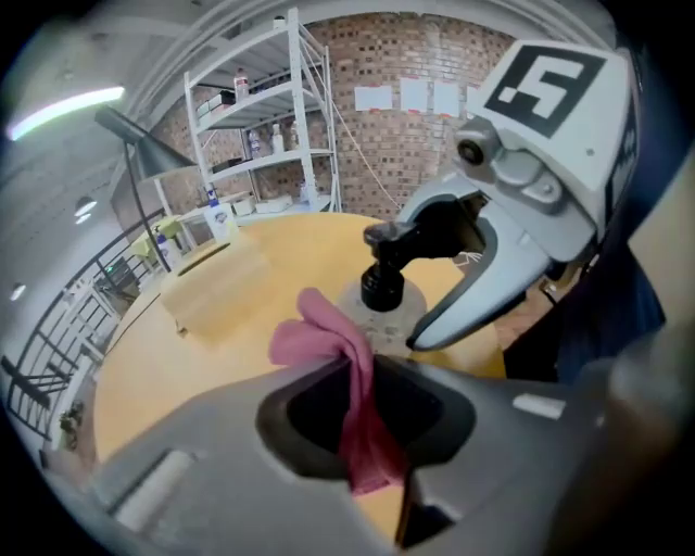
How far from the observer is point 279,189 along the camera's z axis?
1.46 meters

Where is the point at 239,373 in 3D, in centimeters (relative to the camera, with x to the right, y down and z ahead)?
(-15.9, 13.6, 17.9)

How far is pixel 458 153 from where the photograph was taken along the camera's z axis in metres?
0.08

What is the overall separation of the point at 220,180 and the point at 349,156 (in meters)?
1.54

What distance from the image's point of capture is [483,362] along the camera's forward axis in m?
0.17

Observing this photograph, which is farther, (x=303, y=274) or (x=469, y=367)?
(x=303, y=274)

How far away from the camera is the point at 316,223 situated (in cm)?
54.8

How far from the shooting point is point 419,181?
1183 mm

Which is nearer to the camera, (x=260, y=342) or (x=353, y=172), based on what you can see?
(x=260, y=342)

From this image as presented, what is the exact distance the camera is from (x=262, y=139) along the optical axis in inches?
44.44

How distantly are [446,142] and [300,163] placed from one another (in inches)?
48.71

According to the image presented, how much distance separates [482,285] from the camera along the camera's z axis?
0.07 metres

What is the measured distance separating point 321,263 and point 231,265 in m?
0.19

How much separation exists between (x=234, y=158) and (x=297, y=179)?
79.3 cm

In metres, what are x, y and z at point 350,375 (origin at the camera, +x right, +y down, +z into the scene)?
(-0.003, 0.064, 0.095)

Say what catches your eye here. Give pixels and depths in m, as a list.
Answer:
- cloth (325, 337): 0.107 m
- dispenser (383, 291): 0.095 m

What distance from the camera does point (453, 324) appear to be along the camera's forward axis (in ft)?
0.27

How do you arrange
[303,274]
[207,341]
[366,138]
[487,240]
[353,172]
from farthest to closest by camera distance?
[353,172], [366,138], [303,274], [207,341], [487,240]
